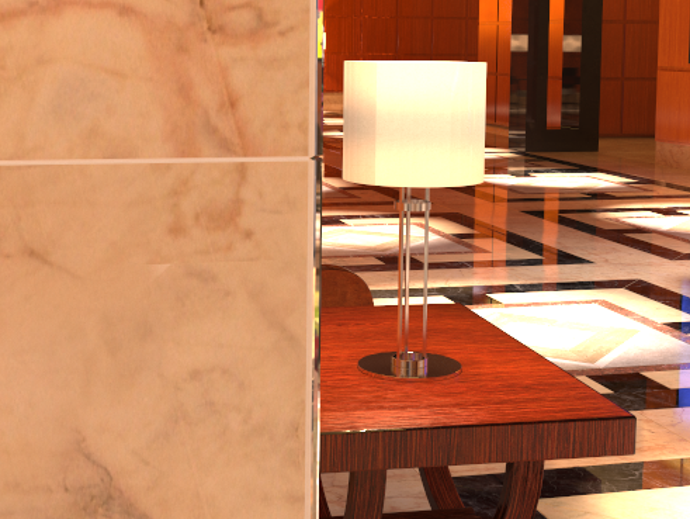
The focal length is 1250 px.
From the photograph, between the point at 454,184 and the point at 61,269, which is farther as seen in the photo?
the point at 454,184

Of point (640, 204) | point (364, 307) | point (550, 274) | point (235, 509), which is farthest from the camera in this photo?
point (640, 204)

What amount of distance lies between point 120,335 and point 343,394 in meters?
1.57

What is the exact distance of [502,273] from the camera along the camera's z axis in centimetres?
723

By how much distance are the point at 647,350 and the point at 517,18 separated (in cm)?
1032

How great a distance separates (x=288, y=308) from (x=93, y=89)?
31cm

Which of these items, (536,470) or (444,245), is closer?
(536,470)

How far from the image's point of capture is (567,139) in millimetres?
15338

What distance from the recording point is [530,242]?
329 inches

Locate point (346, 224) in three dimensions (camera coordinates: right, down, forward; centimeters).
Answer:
(1, -26, 905)

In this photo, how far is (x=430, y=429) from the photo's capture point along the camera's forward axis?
2586 mm

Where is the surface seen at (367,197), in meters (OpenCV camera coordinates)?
(0.19, -0.53, 10.61)

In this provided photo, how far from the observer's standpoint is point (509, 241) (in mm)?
8397

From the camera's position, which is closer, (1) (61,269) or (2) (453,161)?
(1) (61,269)

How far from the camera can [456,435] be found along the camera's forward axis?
2601 mm

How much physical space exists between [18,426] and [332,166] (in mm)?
11972

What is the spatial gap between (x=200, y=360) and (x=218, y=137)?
0.76ft

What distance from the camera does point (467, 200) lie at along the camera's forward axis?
34.5ft

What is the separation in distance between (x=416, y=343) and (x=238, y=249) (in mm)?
2027

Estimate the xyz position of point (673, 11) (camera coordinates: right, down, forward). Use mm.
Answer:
(3540, -2663, 13346)

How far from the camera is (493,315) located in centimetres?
612

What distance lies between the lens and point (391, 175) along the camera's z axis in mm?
2804

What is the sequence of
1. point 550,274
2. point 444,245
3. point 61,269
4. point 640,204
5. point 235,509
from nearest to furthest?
point 61,269 < point 235,509 < point 550,274 < point 444,245 < point 640,204
